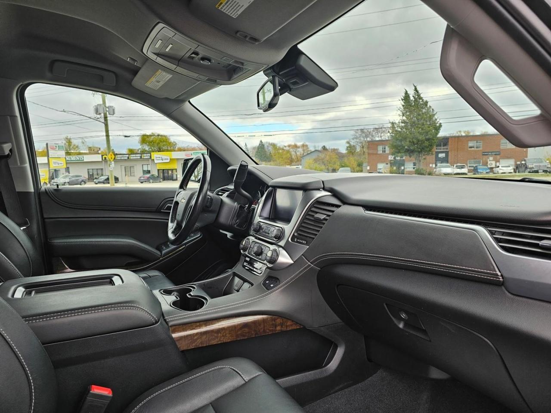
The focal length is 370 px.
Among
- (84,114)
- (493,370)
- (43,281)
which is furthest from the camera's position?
(84,114)

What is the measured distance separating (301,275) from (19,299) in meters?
1.01

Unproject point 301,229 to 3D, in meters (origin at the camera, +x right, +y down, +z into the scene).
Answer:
(0.11, 0.10, 1.58)

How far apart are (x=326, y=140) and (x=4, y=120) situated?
2.14 metres

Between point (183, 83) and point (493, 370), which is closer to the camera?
point (493, 370)

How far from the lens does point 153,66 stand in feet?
7.16

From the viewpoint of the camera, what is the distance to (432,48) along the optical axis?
124 cm

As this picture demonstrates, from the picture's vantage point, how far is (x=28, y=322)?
1.04 m

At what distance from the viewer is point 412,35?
1593 millimetres

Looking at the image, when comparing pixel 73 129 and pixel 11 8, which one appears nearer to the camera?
pixel 11 8

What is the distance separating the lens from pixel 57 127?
2.74m

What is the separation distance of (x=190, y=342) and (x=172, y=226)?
883 millimetres

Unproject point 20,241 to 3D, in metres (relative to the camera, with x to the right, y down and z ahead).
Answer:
(-1.20, 0.17, 1.73)

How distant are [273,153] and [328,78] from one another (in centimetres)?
69

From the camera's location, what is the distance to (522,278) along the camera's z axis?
2.81 ft

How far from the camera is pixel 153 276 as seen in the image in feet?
7.09

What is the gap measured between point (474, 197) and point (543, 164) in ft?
0.72

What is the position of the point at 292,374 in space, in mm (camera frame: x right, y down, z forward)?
(72, 716, 1562)

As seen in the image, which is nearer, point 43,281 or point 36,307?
point 36,307

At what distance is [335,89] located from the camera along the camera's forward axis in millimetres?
2049

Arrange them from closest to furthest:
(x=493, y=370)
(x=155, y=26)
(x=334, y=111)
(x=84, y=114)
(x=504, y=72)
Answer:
(x=504, y=72), (x=493, y=370), (x=155, y=26), (x=334, y=111), (x=84, y=114)

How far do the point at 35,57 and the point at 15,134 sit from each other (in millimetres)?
557

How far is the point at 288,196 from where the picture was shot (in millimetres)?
1758
